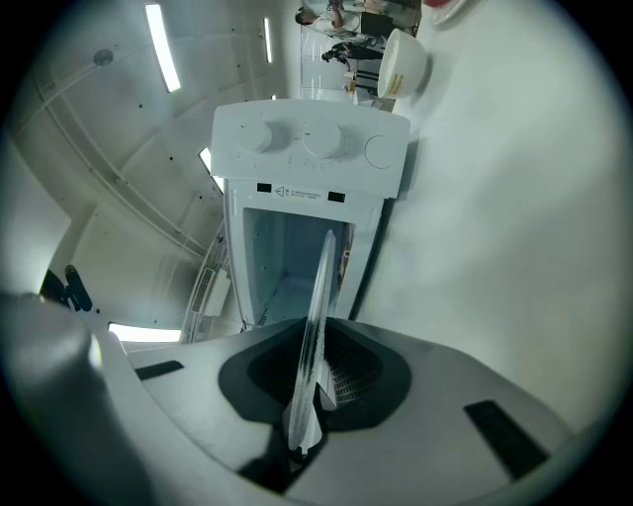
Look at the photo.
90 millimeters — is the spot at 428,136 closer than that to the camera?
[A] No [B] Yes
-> [A]
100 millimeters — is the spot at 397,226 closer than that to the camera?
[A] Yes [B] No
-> [B]
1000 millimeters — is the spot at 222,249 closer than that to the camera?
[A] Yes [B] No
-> [B]
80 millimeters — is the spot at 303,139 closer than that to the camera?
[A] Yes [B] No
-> [B]
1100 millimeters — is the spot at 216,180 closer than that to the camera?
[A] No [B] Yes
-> [A]
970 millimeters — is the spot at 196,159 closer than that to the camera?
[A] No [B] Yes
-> [A]
